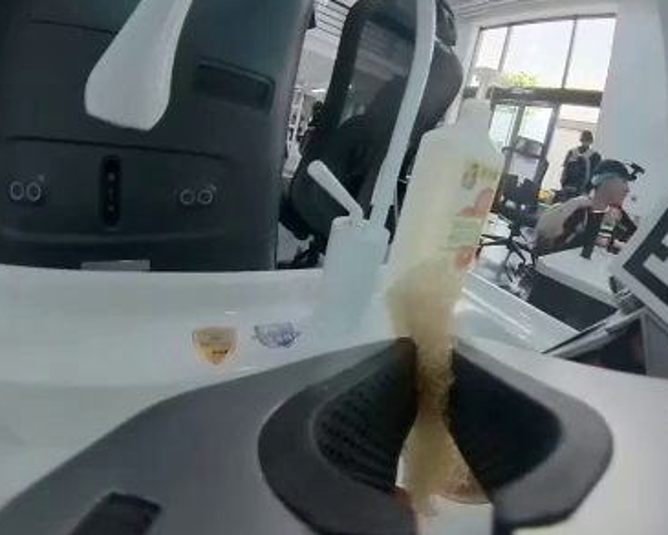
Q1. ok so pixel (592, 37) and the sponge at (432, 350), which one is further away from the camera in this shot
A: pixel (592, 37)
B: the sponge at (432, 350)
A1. A: pixel (592, 37)

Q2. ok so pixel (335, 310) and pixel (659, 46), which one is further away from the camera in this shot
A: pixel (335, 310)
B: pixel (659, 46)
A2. B: pixel (659, 46)

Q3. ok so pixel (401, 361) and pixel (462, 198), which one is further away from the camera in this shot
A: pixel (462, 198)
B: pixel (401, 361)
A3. A: pixel (462, 198)

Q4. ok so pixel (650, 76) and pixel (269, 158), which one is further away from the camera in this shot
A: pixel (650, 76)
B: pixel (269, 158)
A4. A: pixel (650, 76)

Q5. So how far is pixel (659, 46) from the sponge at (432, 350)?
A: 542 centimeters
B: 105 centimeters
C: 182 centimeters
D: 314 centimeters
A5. A: 542 centimeters

